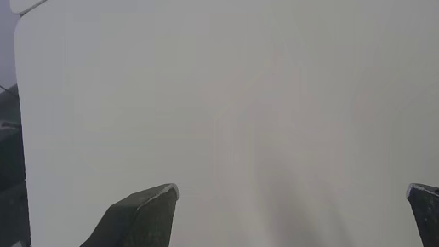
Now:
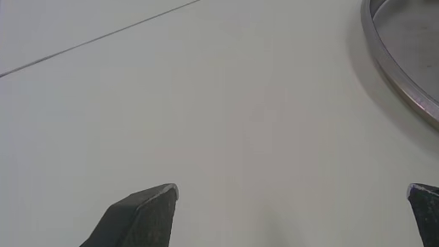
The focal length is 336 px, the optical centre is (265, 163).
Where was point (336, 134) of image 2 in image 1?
[432, 66]
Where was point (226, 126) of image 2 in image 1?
[293, 63]
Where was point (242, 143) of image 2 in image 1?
[314, 83]
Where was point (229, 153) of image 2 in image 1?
[300, 96]
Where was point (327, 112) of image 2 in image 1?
[418, 37]
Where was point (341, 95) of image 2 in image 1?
[437, 14]
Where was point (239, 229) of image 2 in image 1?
[322, 185]
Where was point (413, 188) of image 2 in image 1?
on the gripper
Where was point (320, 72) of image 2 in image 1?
out of view
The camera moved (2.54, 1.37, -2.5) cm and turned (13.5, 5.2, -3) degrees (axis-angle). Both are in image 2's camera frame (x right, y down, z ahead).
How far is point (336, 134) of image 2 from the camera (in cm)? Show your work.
Match in image 1: (432, 66)
Lens distortion: small
With the camera's turn undone = (432, 66) rotated by (-13.5, -5.2, 3) degrees = (393, 157)
Shift in x = 393 - 336 = 57 px
Pixels from centre = 393 - 265 = 128 px
Depth = (focal length * move right - pixels from centre * move ahead) / shift = (336 * 2.54 - 128 * (-2.5)) / 57 = (853.44 - (-320)) / 57 = 1173.44 / 57 = 20.6 cm
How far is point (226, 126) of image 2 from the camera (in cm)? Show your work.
Match in image 1: (293, 63)
Lens distortion: small
With the camera's turn undone = (293, 63) rotated by (-13.5, -5.2, 3) degrees = (265, 146)
Shift in x = 265 - 226 = 39 px
Pixels from centre = 265 - 265 = 0 px
Depth = (focal length * move right - pixels from centre * move ahead) / shift = (336 * 2.54 - 0 * (-2.5)) / 39 = (853.44 - 0) / 39 = 853.44 / 39 = 21.9 cm
